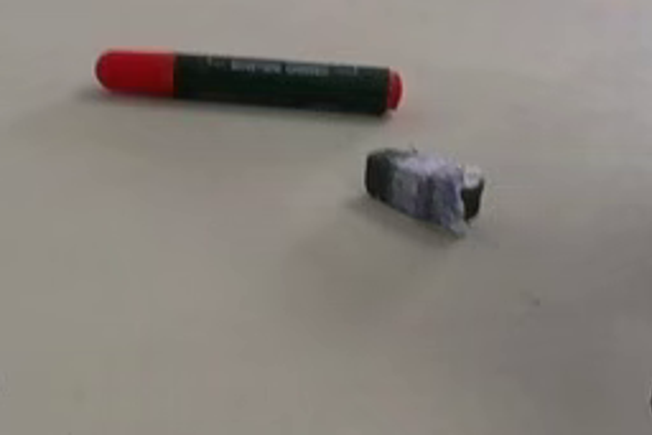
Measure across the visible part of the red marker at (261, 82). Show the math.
True size ≈ 12.9 cm
Edge pixels: (95, 69), (402, 94)
Apparent size = √((402 - 95)² + (94 - 69)²) = 308 px
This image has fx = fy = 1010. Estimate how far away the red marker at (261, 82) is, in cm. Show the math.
Depth = focal length × true size / apparent size = 1010 × 12.9 / 308 = 42.3 cm
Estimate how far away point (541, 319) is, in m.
0.287
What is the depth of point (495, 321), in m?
0.284
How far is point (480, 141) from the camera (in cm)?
40.7
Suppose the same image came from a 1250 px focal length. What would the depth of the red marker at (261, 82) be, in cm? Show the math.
Depth = focal length × true size / apparent size = 1250 × 12.9 / 308 = 52.4 cm
